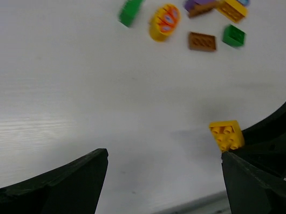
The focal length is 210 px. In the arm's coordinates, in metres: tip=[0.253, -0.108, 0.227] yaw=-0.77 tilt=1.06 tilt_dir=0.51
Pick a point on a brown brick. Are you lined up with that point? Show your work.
Brown brick: at (201, 41)
Where the gripper would land if lowered vertically: (109, 153)
Offset right in the image: about 0.175 m
Offset up in the image: about 0.229 m
Image right, in the arm's axes = (cos(yaw), sin(yaw)) = (cos(-0.77), sin(-0.77)) = (0.718, -0.696)
Image up, in the arm's axes = (-sin(yaw), cos(yaw)) = (0.696, 0.718)
Move = offset right * image right + offset up * image up = 0.175 * (0.718, -0.696) + 0.229 * (0.696, 0.718) = (0.285, 0.043) m
New position = tip + move = (0.253, -0.108) + (0.285, 0.043) = (0.538, -0.065) m
Distance to move = sqrt(0.285^2 + 0.043^2) = 0.288 m
Lined up (within 0.02 m)? 0.288 >= 0.02, so no
